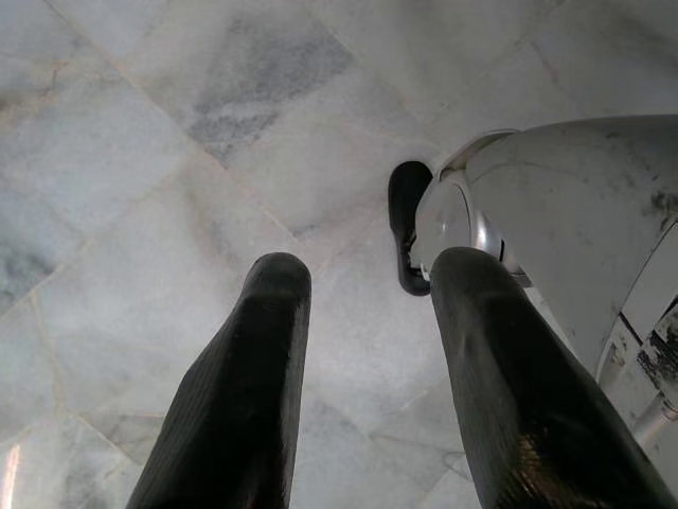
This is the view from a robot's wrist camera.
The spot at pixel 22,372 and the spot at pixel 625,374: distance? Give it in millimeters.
797mm.
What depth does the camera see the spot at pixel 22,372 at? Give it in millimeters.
658mm.
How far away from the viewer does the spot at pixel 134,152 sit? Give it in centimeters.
61.3cm.
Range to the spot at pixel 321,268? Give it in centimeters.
62.8cm.
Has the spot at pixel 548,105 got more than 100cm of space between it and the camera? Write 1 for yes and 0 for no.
0
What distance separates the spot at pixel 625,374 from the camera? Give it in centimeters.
12.1cm.
